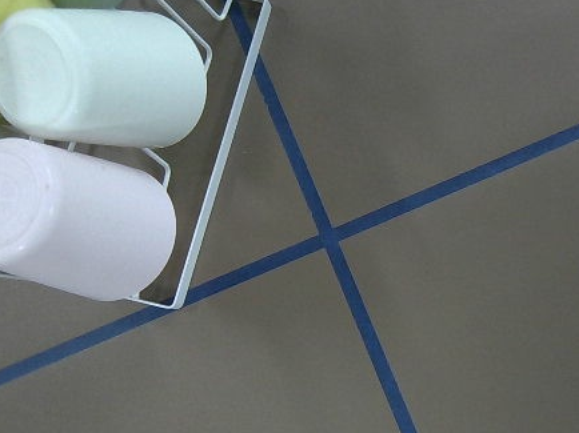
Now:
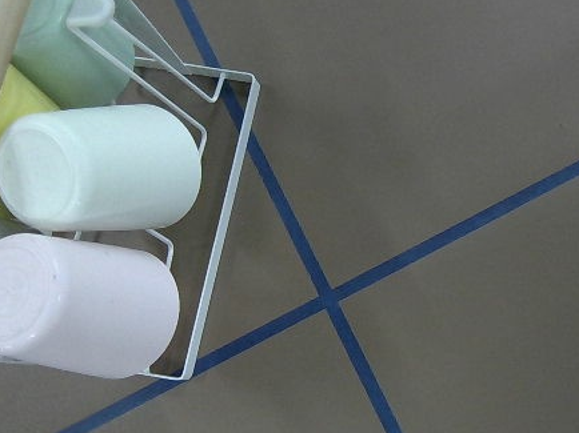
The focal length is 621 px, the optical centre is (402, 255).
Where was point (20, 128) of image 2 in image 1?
[17, 23]
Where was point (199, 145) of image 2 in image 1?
[204, 63]
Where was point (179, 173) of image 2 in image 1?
[182, 90]
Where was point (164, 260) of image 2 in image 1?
[161, 182]
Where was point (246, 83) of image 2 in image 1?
[256, 2]
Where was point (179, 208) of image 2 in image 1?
[180, 127]
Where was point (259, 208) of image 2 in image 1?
[262, 137]
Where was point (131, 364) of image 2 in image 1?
[121, 286]
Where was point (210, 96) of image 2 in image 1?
[218, 13]
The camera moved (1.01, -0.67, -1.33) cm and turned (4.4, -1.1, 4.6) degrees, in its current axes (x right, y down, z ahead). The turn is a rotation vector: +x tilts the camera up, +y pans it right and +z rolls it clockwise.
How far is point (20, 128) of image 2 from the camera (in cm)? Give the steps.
Match in image 1: (17, 23)
Lens distortion: small
With the camera's turn undone = (17, 23) rotated by (-4.4, 1.1, -4.6) degrees = (27, 108)
Disparity in y = 108 - 128 = -20 px
Pixels from centre = 108 - 255 = -147 px
Depth = (focal length * move down - pixels from centre * move ahead) / disparity = (621 * (-0.67) - (-147) * (-1.33)) / (-20) = (-416.07 - 195.51) / (-20) = -611.58 / (-20) = 30.6 cm
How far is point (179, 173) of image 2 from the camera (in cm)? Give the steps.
Match in image 1: (182, 90)
Lens distortion: small
With the camera's turn undone = (182, 90) rotated by (-4.4, 1.1, -4.6) degrees = (188, 158)
Disparity in y = 158 - 173 = -15 px
Pixels from centre = 158 - 255 = -97 px
Depth = (focal length * move down - pixels from centre * move ahead) / disparity = (621 * (-0.67) - (-97) * (-1.33)) / (-15) = (-416.07 - 129.01) / (-15) = -545.08 / (-15) = 36.3 cm
